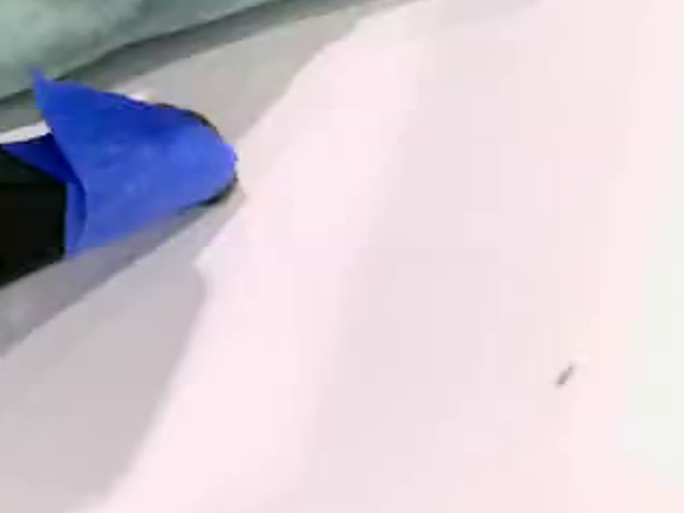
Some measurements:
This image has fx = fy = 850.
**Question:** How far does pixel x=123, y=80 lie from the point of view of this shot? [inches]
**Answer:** Roughly 6.2 in from the viewpoint.

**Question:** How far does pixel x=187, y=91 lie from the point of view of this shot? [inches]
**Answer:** Roughly 6.3 in from the viewpoint.

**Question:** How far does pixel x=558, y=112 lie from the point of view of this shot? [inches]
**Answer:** Roughly 5.6 in from the viewpoint.

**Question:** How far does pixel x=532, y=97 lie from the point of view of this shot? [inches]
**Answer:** Roughly 5.7 in from the viewpoint.

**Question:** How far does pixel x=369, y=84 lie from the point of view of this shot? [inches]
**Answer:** Roughly 6.0 in from the viewpoint.

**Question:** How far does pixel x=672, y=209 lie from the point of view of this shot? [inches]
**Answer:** Roughly 5.3 in from the viewpoint.

